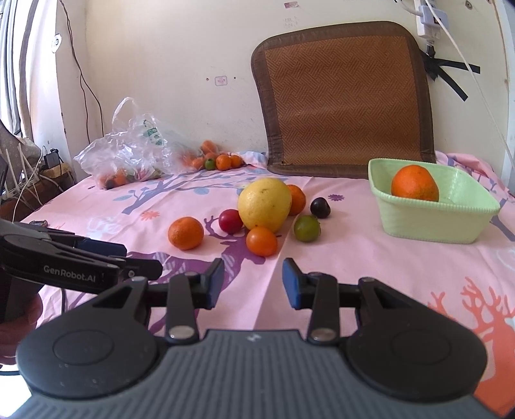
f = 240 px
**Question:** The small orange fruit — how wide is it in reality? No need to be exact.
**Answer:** My estimate is 3 cm.

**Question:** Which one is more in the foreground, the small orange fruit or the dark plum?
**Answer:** The small orange fruit, I think.

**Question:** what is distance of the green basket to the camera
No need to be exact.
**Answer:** Somewhere near 20 cm.

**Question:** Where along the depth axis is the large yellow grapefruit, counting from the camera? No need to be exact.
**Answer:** It's roughly 24 cm from the lens.

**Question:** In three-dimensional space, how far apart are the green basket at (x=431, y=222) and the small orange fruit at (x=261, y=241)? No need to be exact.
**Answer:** Estimated: 18 cm.

